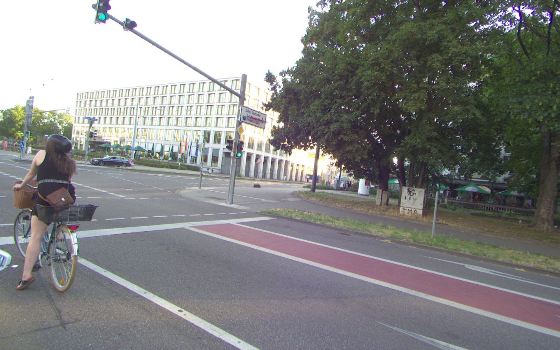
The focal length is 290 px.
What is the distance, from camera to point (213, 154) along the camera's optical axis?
7210 centimetres

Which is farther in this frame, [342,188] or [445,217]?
[342,188]

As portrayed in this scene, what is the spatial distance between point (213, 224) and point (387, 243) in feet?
18.5

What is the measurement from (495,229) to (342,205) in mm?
7808

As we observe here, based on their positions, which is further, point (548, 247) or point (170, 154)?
point (170, 154)

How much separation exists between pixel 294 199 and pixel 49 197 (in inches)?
680

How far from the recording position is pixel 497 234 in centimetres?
1281

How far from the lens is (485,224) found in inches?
585

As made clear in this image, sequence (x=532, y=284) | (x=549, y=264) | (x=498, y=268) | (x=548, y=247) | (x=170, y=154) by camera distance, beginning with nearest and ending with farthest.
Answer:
(x=532, y=284) → (x=498, y=268) → (x=549, y=264) → (x=548, y=247) → (x=170, y=154)

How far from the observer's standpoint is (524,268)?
790cm

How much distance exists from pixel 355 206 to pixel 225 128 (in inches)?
2244

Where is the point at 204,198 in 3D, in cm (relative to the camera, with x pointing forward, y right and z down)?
(1615, -429, 85)

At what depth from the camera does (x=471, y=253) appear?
8.79 m

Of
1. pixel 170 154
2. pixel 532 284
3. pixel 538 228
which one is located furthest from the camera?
pixel 170 154

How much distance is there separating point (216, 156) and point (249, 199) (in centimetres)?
5599

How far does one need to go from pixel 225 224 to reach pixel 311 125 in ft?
27.4

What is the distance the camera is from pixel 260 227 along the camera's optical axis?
9.35m

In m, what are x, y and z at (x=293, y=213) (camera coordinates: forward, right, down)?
(13.39, 0.58, 1.38)

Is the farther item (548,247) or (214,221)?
(548,247)

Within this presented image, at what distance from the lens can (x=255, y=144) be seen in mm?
75023

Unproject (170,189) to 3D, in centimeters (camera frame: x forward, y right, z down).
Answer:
(1835, -709, 43)

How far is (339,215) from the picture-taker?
1469cm

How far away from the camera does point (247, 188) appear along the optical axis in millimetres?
27848
